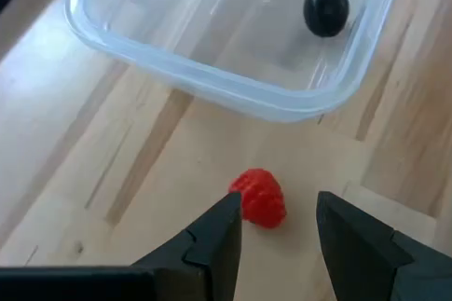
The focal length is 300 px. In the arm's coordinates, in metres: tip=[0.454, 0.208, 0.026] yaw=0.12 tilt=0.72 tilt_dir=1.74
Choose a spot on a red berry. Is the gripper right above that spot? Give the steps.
Red berry: pixel (259, 198)
Spot straight below the gripper: (283, 218)
Error right in the picture ≈ -0.010 m
Error up in the picture ≈ 0.008 m
Picture right, in the arm's axes = (cos(yaw), sin(yaw)) = (cos(0.12), sin(0.12)) = (0.993, 0.120)
Picture up, in the arm's axes = (-sin(yaw), cos(yaw)) = (-0.120, 0.993)
Move = error right × picture right + error up × picture up = -0.010 × (0.993, 0.120) + 0.008 × (-0.120, 0.993) = (-0.011, 0.007) m
New position = tip + move = (0.454, 0.208) + (-0.011, 0.007) = (0.443, 0.215) m
Length of the move = √((-0.011)² + 0.007²) = 0.013 m
Lined up (within 0.02 m)? 0.013 < 0.02, so yes
